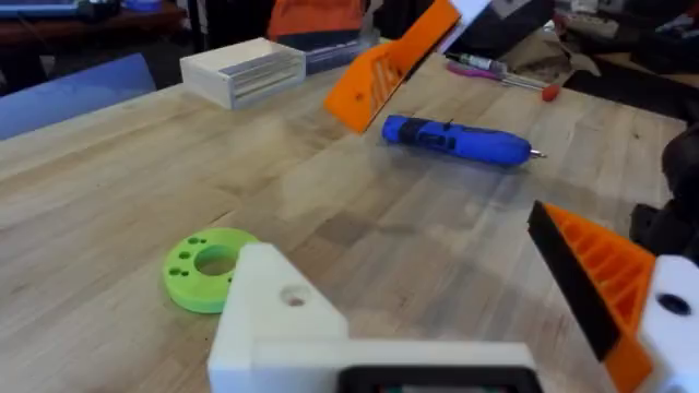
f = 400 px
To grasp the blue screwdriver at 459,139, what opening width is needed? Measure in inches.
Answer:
1.7 inches
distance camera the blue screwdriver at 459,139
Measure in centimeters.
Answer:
54.2 centimeters
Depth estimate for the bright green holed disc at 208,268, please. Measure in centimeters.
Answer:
36.2 centimeters
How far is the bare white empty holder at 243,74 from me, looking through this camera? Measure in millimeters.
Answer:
626 millimeters
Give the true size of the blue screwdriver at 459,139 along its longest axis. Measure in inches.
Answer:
8.8 inches
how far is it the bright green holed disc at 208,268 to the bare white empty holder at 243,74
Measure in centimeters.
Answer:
37.1 centimeters
